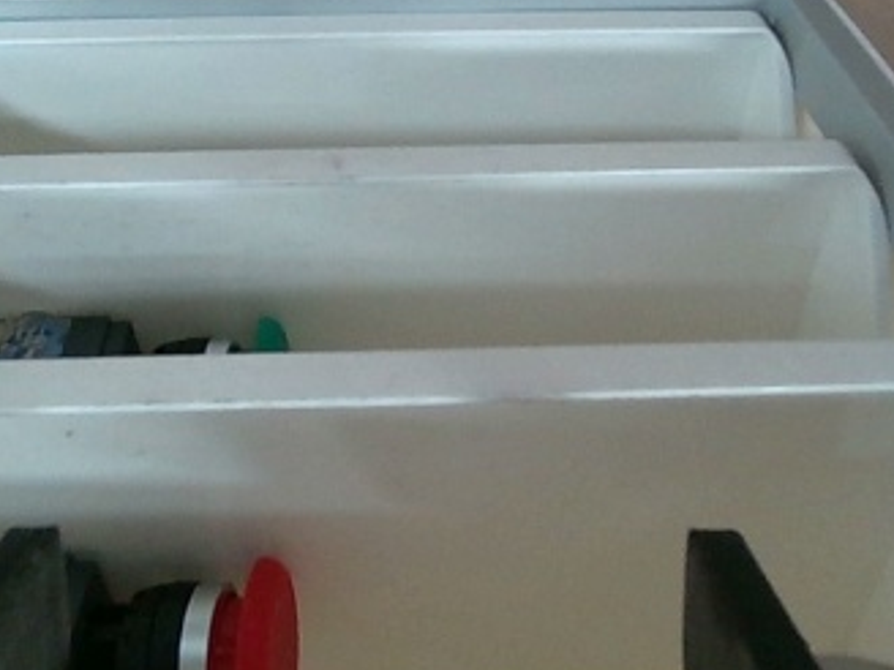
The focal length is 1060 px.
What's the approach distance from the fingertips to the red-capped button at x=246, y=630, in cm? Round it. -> Around 4 centimetres to go.
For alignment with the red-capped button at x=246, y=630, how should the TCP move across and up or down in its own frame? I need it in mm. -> Move 28 millimetres left and 27 millimetres down.
